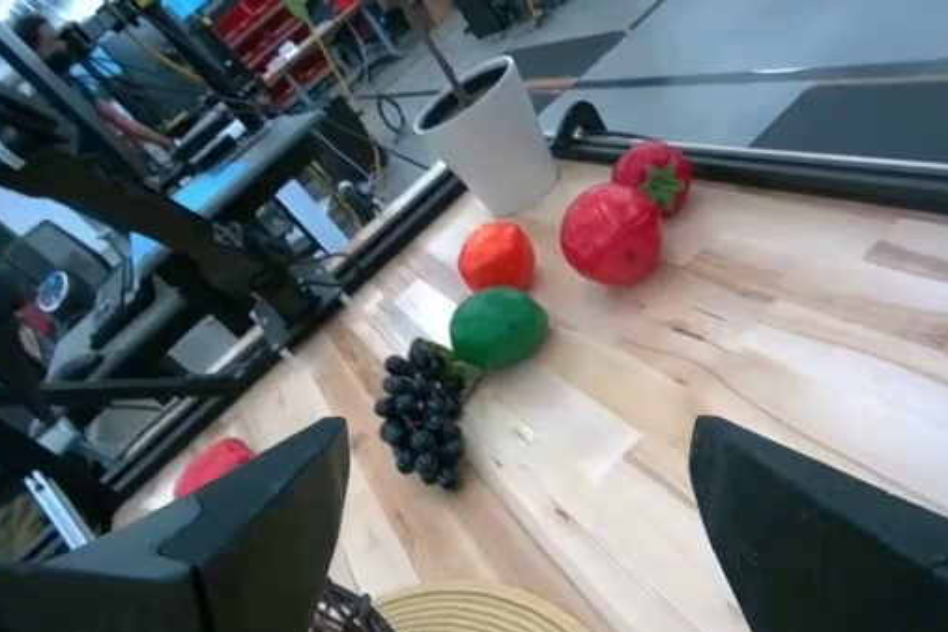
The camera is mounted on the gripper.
Does the big red fruit at (610, 236) fit in 5 cm of space side to side? (Y/N)

N

